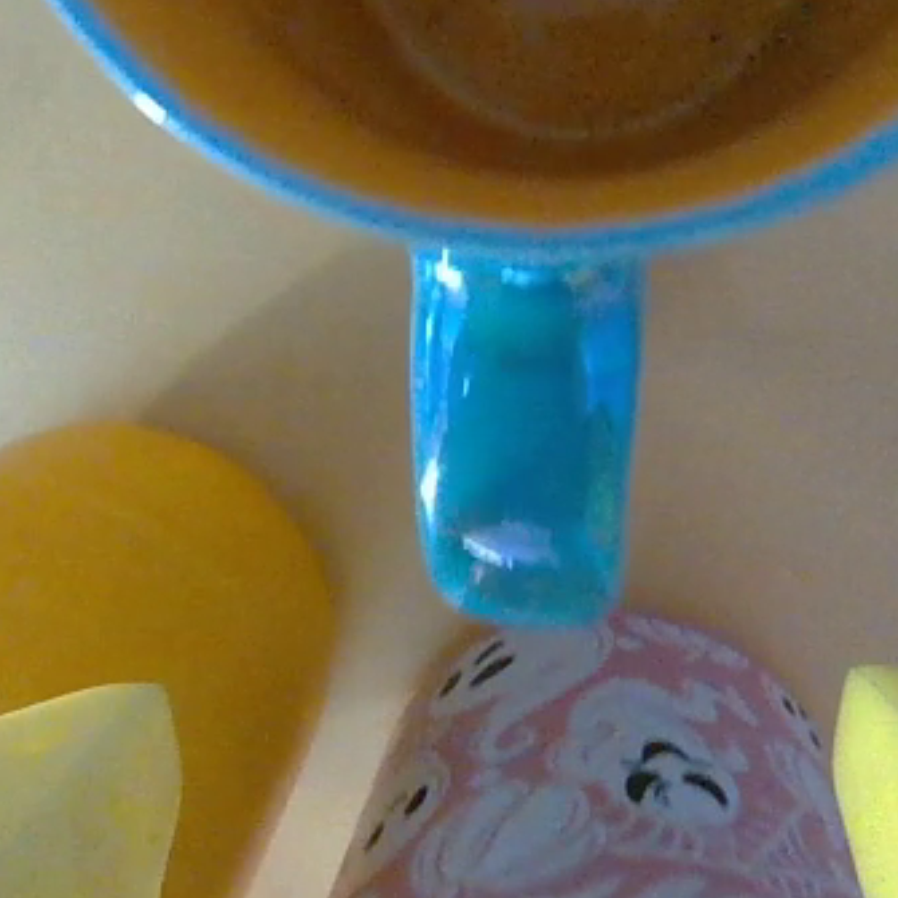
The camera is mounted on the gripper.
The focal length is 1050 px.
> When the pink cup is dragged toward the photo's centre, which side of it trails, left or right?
right
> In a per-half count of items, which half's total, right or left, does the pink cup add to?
right
